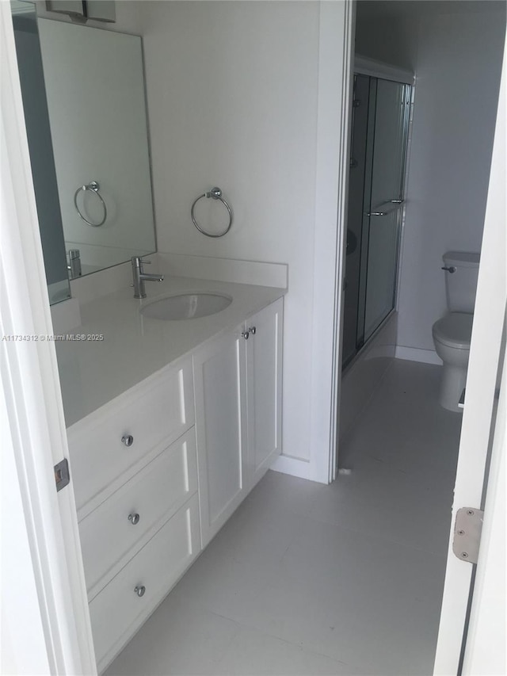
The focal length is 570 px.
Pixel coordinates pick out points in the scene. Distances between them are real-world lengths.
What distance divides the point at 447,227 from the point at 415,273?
0.35 m

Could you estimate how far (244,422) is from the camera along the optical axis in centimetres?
215

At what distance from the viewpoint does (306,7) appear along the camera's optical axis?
1.96m

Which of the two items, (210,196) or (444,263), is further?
(444,263)

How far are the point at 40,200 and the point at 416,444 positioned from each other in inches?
80.1

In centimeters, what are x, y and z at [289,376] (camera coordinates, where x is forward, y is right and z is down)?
(245, 15, 17)

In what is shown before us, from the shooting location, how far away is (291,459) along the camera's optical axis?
8.38ft

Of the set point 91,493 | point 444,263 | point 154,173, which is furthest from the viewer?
point 444,263

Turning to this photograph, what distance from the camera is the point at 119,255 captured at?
7.55 feet

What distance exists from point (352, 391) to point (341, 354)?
1.60 feet

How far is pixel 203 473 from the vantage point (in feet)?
6.23

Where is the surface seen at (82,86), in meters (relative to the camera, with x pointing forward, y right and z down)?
(2.03, -0.61, -0.89)

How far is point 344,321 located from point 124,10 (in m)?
1.67

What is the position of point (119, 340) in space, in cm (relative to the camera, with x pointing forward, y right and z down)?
(178, -42, 1)

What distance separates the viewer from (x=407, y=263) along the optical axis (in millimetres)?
3678

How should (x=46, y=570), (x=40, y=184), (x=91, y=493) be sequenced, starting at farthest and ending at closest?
(x=40, y=184)
(x=91, y=493)
(x=46, y=570)

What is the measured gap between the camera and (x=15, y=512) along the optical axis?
96 centimetres

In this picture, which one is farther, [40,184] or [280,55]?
[280,55]

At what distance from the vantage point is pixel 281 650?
1.70m

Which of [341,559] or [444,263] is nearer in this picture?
[341,559]

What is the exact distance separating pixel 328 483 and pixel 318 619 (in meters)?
0.74

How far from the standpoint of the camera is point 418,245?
3.61 metres

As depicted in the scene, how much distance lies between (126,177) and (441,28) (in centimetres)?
208
